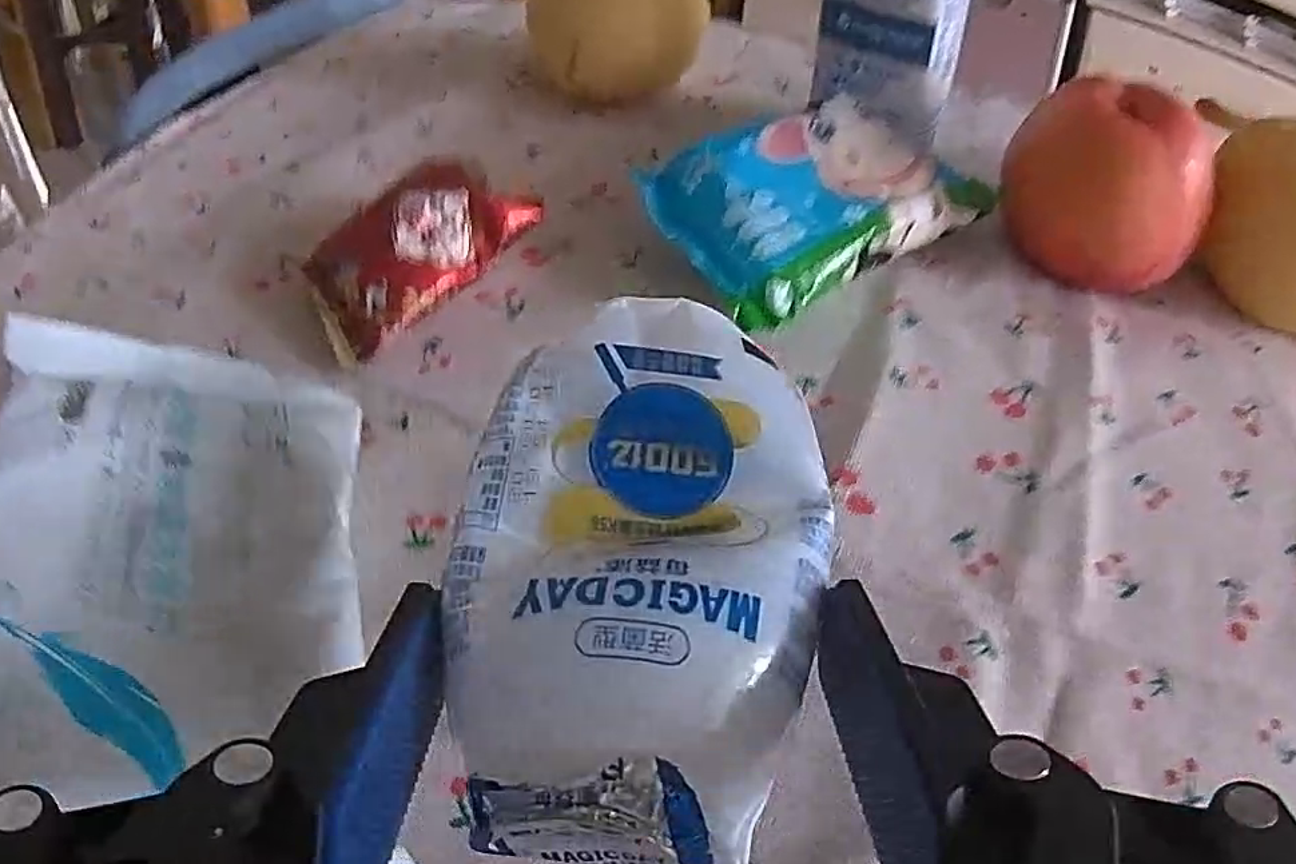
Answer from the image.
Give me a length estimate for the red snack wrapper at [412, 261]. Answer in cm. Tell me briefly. Best guess, 6.0 cm.
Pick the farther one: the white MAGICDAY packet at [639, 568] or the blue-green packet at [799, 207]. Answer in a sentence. The blue-green packet sits farther back.
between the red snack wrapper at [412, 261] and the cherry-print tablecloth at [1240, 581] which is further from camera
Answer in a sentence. The red snack wrapper is deeper.
